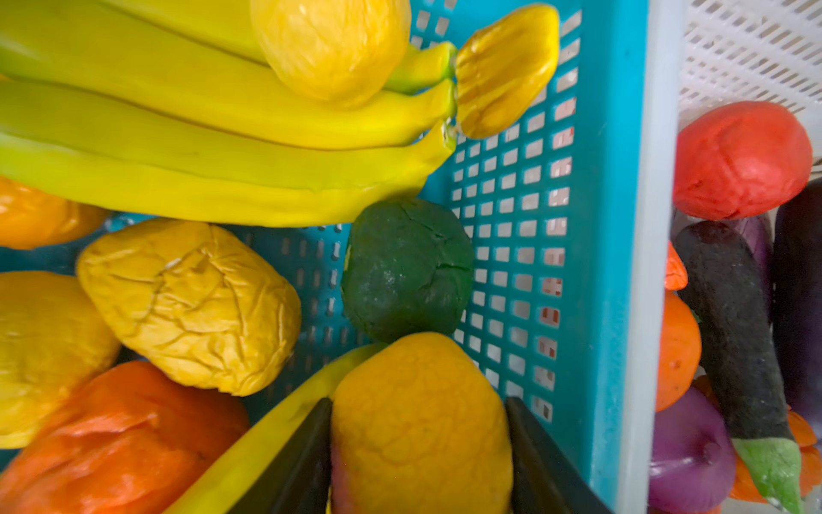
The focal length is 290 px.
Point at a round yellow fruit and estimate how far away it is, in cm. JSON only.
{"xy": [335, 45], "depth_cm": 9.2}
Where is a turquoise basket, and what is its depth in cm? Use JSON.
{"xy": [558, 191], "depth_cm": 11.0}
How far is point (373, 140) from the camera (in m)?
0.14
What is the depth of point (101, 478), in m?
0.09
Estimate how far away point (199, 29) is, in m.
0.11
